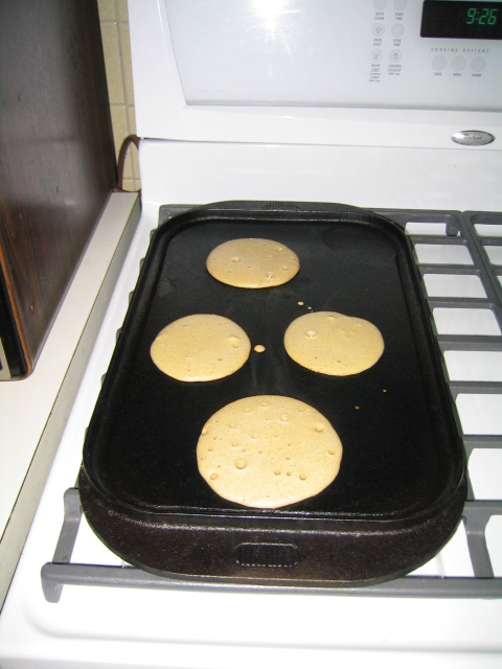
> Tell me the width of the black griddle in the real world. (in mm)
287 millimeters
> Would you mind estimating how wide the small pancake located at (268, 452) is? (in mm)
109 millimeters
